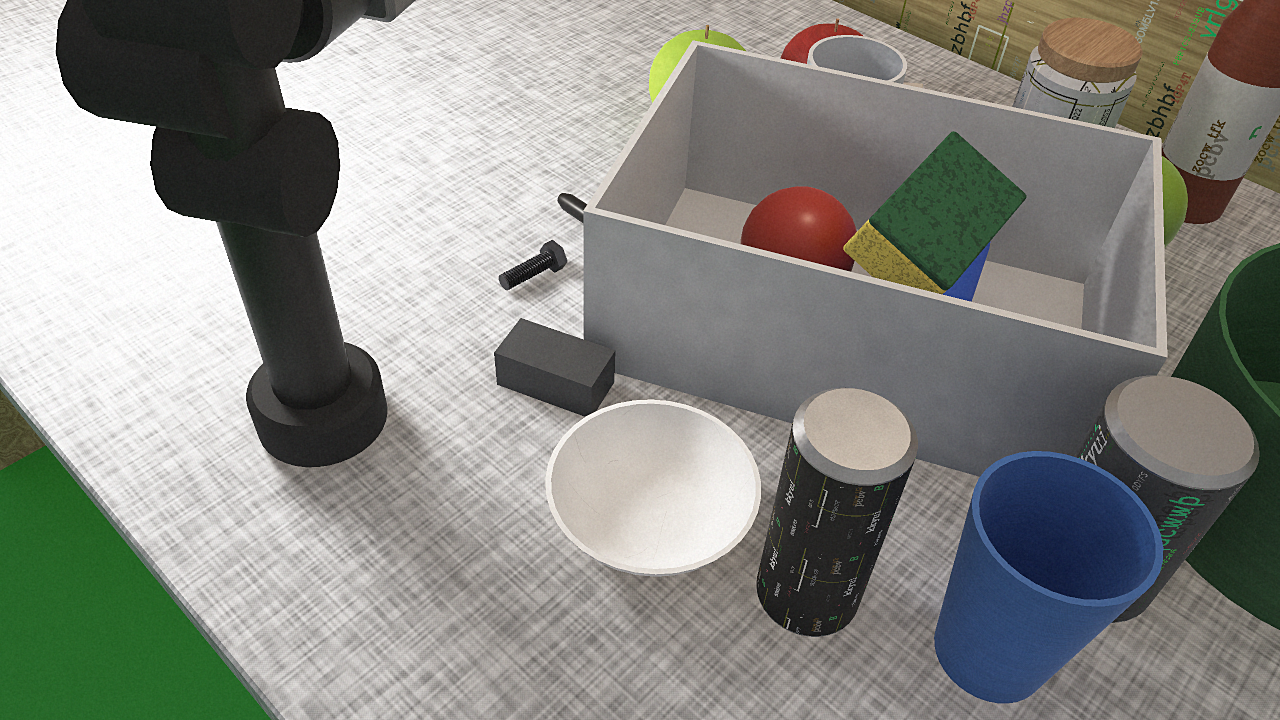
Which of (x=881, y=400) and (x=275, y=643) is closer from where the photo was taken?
(x=881, y=400)

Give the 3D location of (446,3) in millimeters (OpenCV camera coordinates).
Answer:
(-182, -336, 943)

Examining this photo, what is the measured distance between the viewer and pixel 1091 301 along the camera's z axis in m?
0.654

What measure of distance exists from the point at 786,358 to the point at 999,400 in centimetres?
11.5

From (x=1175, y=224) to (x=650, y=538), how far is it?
42.1 cm

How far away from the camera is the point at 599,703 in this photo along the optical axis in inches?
18.63

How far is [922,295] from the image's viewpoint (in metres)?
0.503

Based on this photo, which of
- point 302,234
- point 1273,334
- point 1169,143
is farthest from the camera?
point 1169,143

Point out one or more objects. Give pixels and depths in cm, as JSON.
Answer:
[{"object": "block", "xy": [555, 367], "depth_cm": 58.4}, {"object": "can", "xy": [833, 508], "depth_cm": 42.1}]

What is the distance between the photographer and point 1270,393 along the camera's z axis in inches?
24.64

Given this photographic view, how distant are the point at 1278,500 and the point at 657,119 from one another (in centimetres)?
39.1

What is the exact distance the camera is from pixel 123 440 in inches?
22.46

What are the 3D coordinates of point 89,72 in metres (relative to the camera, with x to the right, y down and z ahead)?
(-0.218, -0.114, 0.396)

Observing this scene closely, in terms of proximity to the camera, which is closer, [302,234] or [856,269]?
[302,234]

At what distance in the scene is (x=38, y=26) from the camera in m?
0.885

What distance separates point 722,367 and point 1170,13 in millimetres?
670

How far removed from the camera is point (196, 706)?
112.4cm

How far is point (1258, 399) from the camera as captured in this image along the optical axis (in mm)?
472
